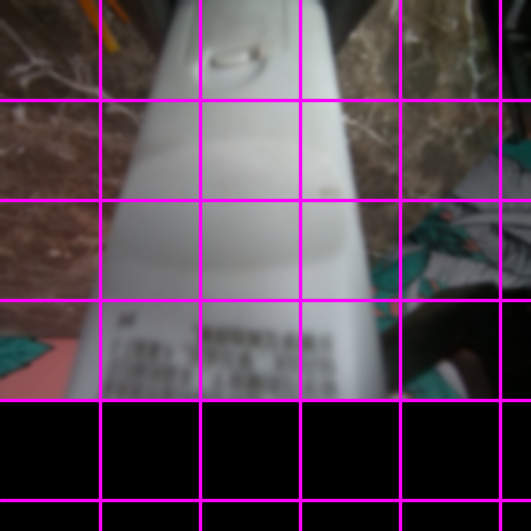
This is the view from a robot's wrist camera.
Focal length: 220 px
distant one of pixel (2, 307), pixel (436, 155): Pixel (436, 155).
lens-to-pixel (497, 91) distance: 416 millimetres.
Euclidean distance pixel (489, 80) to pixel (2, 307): 803 millimetres.
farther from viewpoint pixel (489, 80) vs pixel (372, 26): Pixel (489, 80).
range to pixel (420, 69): 327 millimetres.
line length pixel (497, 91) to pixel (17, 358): 895 millimetres.
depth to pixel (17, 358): 329 millimetres.
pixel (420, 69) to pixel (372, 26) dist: 343 millimetres.
